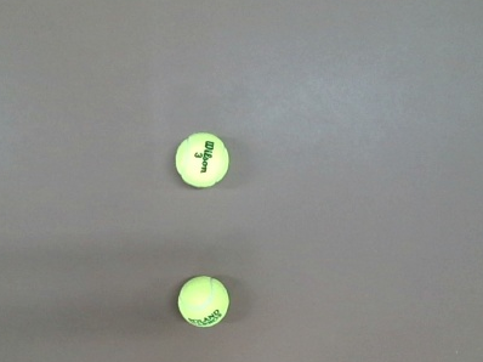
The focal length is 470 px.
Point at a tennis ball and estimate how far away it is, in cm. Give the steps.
Pixel: (204, 300)
Edge pixels: (203, 276), (203, 326)
Span in pixels = 326 - 276 = 50 px
Actual span ≈ 6.5 cm
Distance from the camera = focal length * actual span / span in pixels = 470 * 6.5 / 50 = 61.1 cm
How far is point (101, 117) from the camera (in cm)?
62.7
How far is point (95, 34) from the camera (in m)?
0.610
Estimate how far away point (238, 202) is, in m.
0.643
